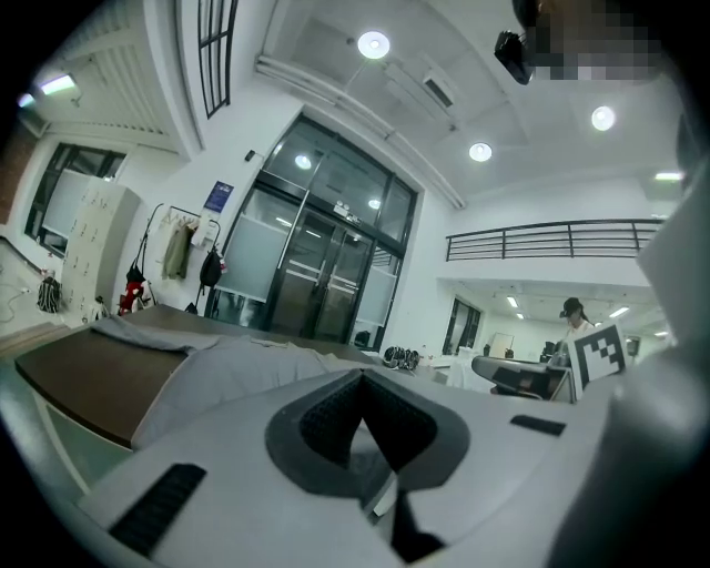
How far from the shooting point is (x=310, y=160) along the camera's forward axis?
109.40 inches

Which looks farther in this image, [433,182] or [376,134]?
[433,182]

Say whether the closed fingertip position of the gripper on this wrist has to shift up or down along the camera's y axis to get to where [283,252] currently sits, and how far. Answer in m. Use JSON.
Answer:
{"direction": "up", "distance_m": 0.614}

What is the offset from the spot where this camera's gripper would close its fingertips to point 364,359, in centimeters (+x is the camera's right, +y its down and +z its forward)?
(2.5, 36.2, 79.3)

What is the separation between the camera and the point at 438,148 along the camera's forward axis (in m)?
3.33

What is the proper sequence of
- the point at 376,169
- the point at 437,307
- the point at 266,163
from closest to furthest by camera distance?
the point at 266,163, the point at 376,169, the point at 437,307

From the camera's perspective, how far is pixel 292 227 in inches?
103.76

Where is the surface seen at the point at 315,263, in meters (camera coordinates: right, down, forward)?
(-0.770, -0.416, 2.940)

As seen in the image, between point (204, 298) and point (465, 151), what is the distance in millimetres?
6147

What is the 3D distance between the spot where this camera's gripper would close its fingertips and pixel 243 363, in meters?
0.55

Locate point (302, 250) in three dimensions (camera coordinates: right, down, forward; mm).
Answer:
(-979, -636, 2804)

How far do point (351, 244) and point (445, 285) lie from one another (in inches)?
116.54

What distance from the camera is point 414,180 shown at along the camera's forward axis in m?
3.74

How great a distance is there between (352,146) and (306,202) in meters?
1.92

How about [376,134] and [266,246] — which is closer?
[266,246]

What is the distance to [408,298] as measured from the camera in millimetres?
3733

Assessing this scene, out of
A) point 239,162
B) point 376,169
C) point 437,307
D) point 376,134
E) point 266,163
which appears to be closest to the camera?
point 239,162

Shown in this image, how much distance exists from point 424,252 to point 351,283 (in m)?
2.03

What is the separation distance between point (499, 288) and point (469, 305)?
6.987ft

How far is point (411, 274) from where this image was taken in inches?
147.01

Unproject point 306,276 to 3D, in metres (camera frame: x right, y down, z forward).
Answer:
(-0.912, -0.173, 2.876)

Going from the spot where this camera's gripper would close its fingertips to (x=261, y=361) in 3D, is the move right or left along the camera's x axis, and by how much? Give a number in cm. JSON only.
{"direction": "left", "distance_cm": 35.3}

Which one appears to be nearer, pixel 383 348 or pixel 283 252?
pixel 283 252

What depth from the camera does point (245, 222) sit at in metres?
2.33

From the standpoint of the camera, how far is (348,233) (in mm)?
3225

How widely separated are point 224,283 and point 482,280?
16.714 feet

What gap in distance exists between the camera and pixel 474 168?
10.914 feet
